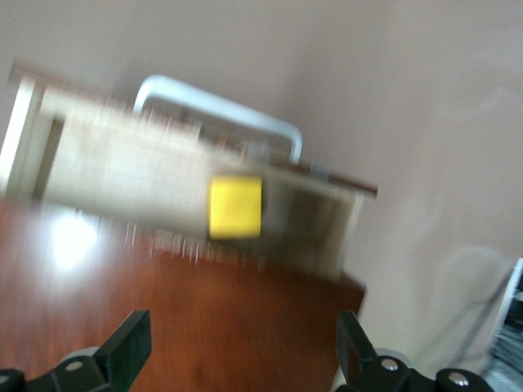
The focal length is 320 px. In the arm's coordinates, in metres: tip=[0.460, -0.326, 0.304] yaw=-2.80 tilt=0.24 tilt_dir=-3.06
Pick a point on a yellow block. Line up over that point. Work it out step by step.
Yellow block: at (234, 195)
Where the gripper would land: (222, 256)
Gap right in the image ≈ 0.019 m
Gap up in the image ≈ 0.044 m
Image right, in the arm's axes = (cos(yaw), sin(yaw)) = (cos(-2.80), sin(-2.80)) = (-0.942, -0.335)
Image up, in the arm's axes = (-sin(yaw), cos(yaw)) = (0.335, -0.942)
Move = gap right × image right + gap up × image up = 0.019 × (-0.942, -0.335) + 0.044 × (0.335, -0.942) = (-0.003, -0.048) m
New position = tip + move = (0.460, -0.326) + (-0.003, -0.048) = (0.457, -0.374) m
Distance to move = √((-0.003)² + (-0.048)²) = 0.048 m
Lined up before moving (within 0.02 m)? 0.048 ≥ 0.02, so no
